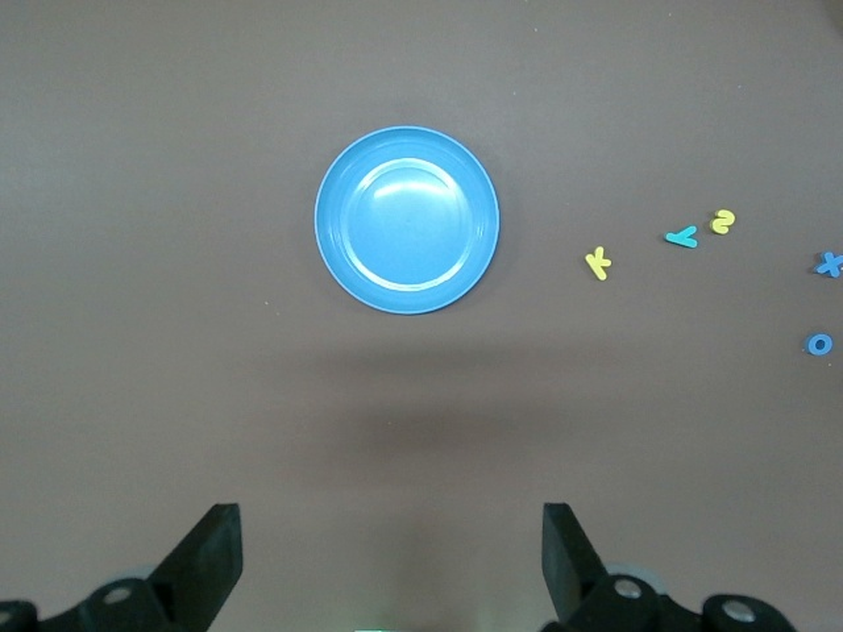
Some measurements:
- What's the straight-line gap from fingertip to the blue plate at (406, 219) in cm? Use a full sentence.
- Right now, the blue plate at (406, 219) is 43.3 cm from the gripper tips.
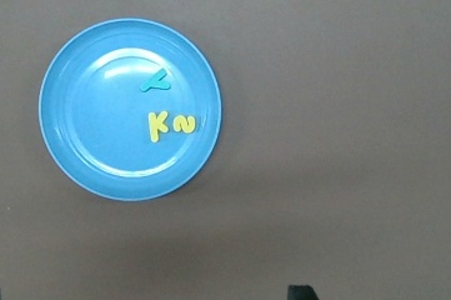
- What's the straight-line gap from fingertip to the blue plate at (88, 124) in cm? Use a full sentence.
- Right now, the blue plate is 38.9 cm from the gripper tips.
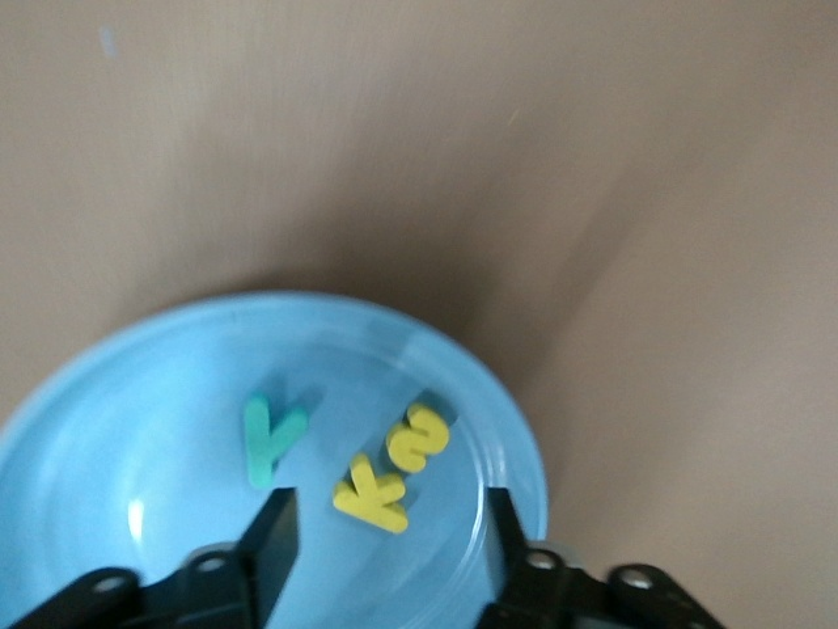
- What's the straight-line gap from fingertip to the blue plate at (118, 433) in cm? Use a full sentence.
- Right now, the blue plate at (118, 433) is 9.8 cm from the gripper tips.
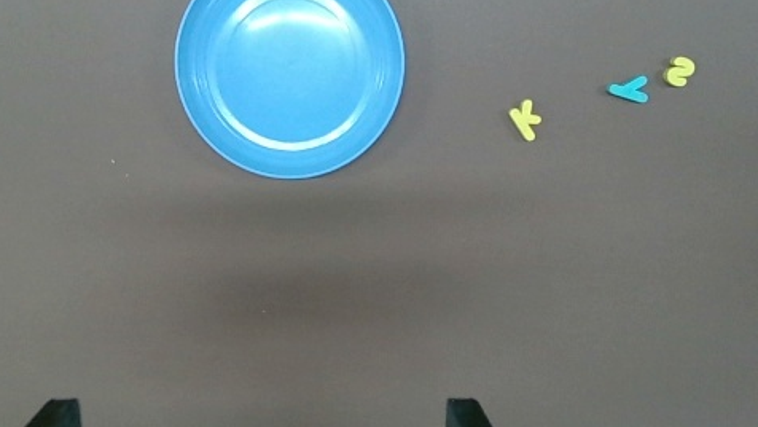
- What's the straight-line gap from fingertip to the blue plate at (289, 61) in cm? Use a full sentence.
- Right now, the blue plate at (289, 61) is 41.6 cm from the gripper tips.
